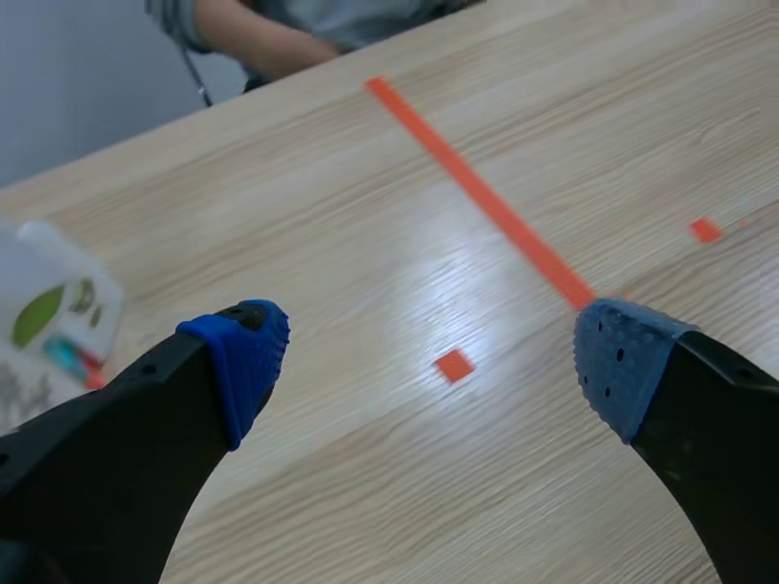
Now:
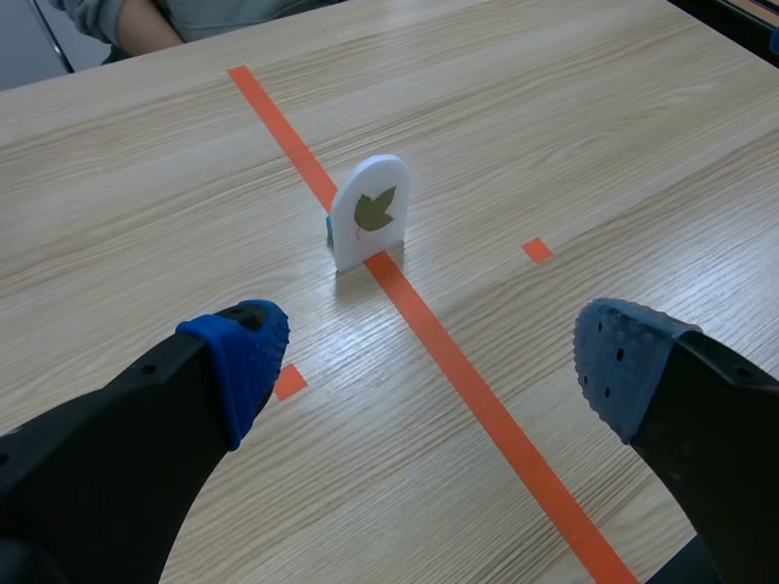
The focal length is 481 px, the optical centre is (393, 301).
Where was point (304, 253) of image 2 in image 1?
[458, 243]
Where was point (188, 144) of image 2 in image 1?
[336, 150]
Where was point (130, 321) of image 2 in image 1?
[300, 311]
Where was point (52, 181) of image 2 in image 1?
[222, 191]
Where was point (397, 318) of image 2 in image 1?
[560, 302]
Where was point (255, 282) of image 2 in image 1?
[412, 272]
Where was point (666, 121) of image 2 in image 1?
out of view
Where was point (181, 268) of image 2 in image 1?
[342, 261]
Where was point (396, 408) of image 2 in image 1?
[570, 392]
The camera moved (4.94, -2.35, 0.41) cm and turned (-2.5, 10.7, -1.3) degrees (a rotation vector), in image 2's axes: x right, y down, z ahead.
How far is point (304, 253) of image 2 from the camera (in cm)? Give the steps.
Same point in image 1: (458, 243)
Lens distortion: small
With the camera's turn undone = (458, 243) rotated by (2.5, -10.7, 1.3) degrees = (369, 223)
Disparity in x = 369 - 304 = 65 px
Pixels from centre = 369 - 393 = -24 px
Depth = (focal length * move right - pixels from centre * move ahead) / disparity = (481 * 4.94 - (-24) * 0.41) / 65 = (2376.14 - (-9.84)) / 65 = 2385.98 / 65 = 36.7 cm
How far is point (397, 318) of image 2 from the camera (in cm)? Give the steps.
Same point in image 1: (560, 302)
Lens distortion: small
With the camera's turn undone = (560, 302) rotated by (2.5, -10.7, 1.3) degrees = (465, 284)
Disparity in x = 465 - 397 = 68 px
Pixels from centre = 465 - 393 = 72 px
Depth = (focal length * move right - pixels from centre * move ahead) / disparity = (481 * 4.94 - 72 * 0.41) / 68 = (2376.14 - 29.52) / 68 = 2346.62 / 68 = 34.5 cm
